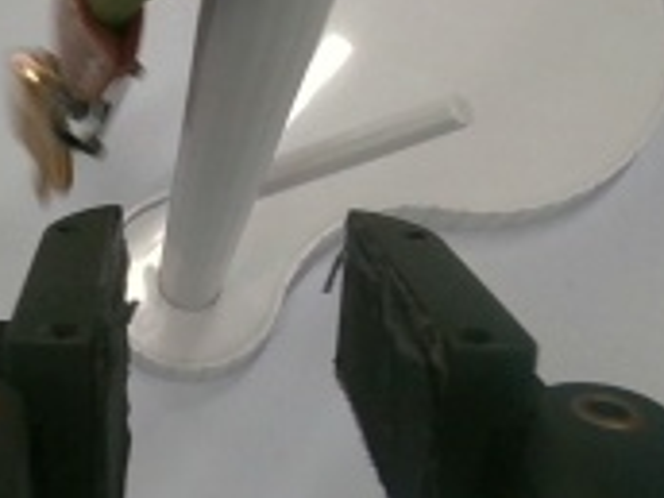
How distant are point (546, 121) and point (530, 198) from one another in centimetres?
3.1

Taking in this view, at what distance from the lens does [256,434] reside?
25.8 centimetres

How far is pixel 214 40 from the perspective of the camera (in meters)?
0.129

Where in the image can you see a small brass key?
(48, 125)

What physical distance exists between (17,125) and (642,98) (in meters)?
0.218

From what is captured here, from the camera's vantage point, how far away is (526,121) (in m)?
0.305

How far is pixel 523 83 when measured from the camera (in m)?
0.311

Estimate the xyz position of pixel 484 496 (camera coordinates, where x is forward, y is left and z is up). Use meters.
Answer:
(0.079, -0.013, -0.023)

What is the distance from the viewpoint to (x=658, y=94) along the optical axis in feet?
1.059

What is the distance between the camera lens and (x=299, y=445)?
260 millimetres

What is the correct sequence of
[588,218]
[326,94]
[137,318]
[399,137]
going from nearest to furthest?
[399,137], [137,318], [326,94], [588,218]

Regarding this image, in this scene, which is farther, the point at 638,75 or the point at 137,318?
the point at 638,75

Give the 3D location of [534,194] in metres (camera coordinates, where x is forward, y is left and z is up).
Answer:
(0.296, -0.065, 0.017)

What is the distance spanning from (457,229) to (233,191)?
13.9cm

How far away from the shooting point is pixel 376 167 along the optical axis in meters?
0.285

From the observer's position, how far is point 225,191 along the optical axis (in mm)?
172

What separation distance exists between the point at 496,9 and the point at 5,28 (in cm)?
17.5

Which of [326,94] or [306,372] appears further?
[326,94]
